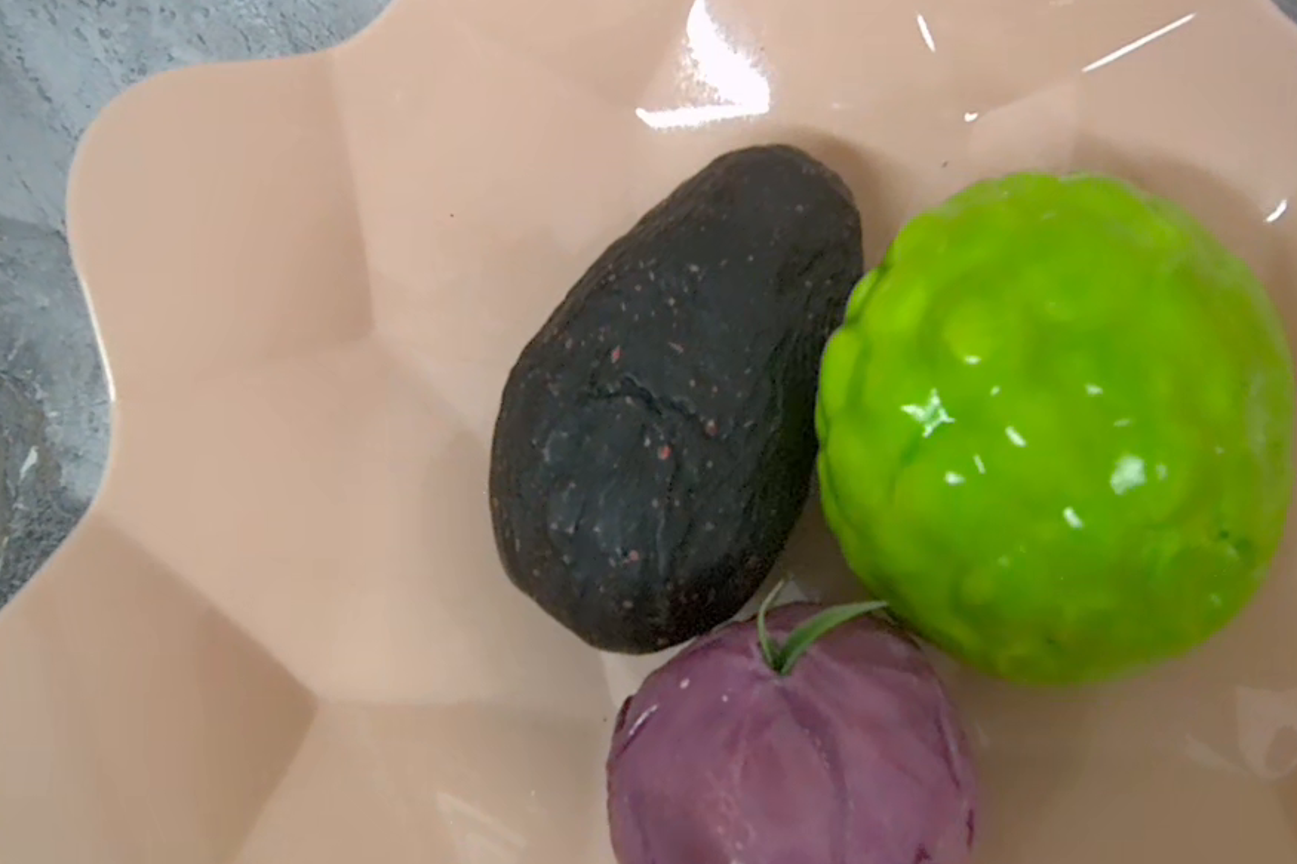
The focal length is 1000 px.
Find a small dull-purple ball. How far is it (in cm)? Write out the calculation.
Pixel: (790, 790)
Edges: (617, 855), (959, 733)
Size in the image = √((959 - 617)² + (855 - 733)²) = 363 px
Actual size ≈ 5.4 cm
Depth = focal length × actual size / size in the image = 1000 × 5.4 / 363 = 14.9 cm
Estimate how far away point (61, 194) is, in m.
0.253
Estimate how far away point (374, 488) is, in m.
0.188
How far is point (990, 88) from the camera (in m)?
0.196
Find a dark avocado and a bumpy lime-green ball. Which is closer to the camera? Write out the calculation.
Dark avocado: at (652, 439), depth ≈ 16.1 cm
Bumpy lime-green ball: at (1059, 359), depth ≈ 13.1 cm
Comparison: 13.1 < 16.1
Closer: bumpy lime-green ball
